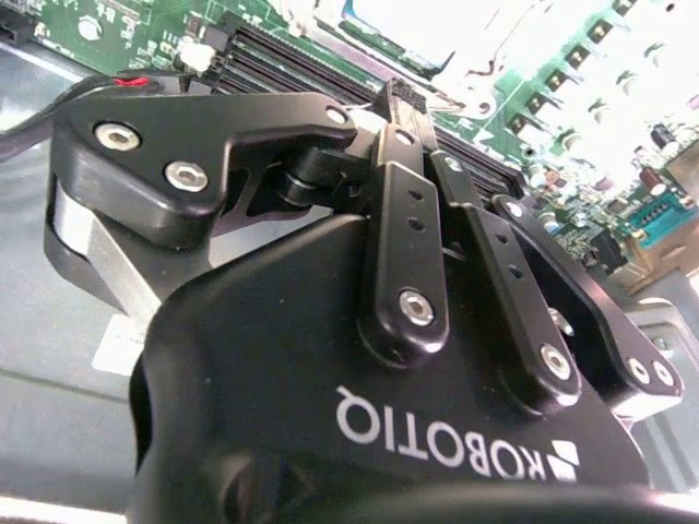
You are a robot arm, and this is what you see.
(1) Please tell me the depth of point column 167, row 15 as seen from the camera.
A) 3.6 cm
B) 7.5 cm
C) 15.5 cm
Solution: C
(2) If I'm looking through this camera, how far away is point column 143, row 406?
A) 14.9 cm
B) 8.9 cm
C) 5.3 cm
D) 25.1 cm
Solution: C
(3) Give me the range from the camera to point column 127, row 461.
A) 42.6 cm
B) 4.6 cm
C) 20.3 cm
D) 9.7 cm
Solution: D
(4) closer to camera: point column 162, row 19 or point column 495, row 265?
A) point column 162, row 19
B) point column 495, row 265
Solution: B
